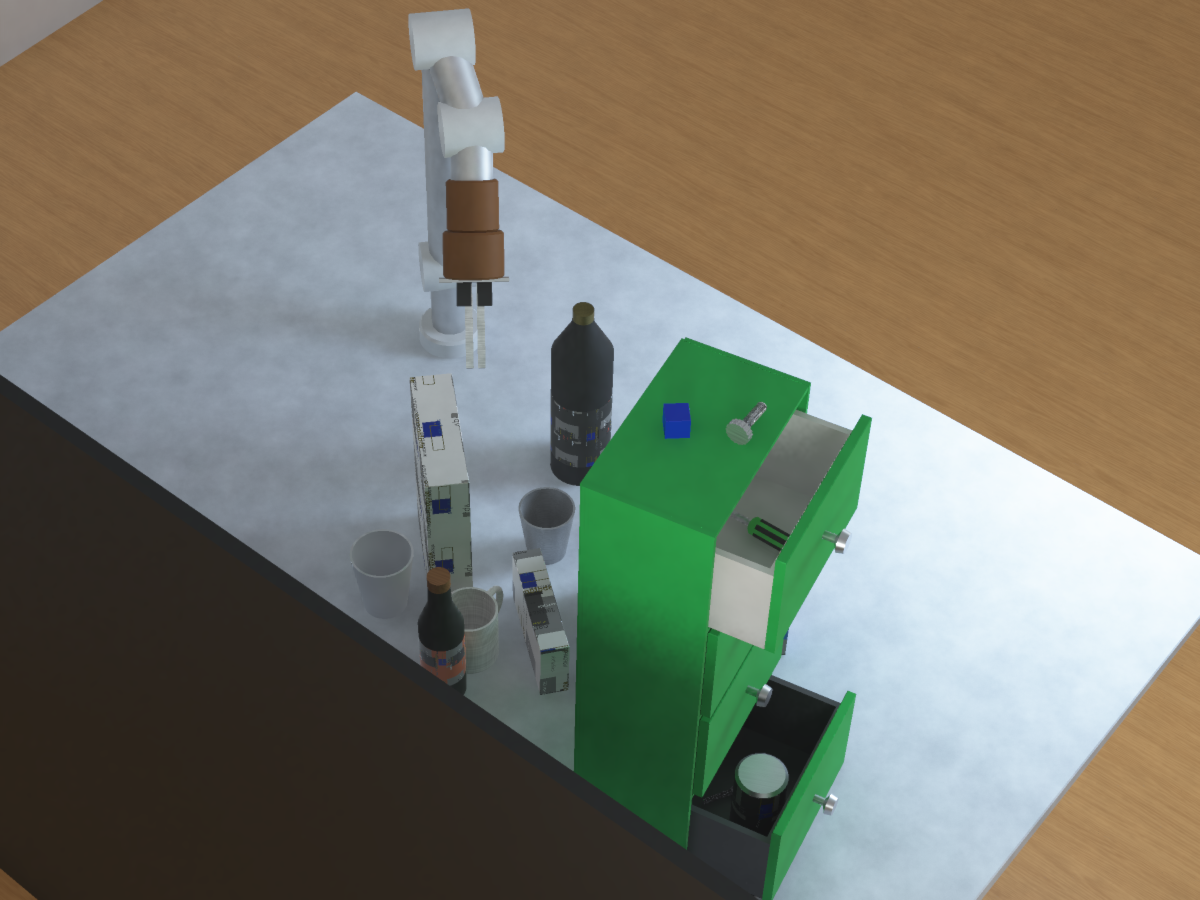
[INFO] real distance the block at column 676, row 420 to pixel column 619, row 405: 1.0 metres
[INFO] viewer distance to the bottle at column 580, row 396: 3.0 metres
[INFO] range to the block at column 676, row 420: 2.3 metres
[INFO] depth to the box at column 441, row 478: 2.7 metres
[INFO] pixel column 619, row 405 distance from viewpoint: 3.2 metres
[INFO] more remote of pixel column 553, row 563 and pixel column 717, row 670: pixel column 553, row 563
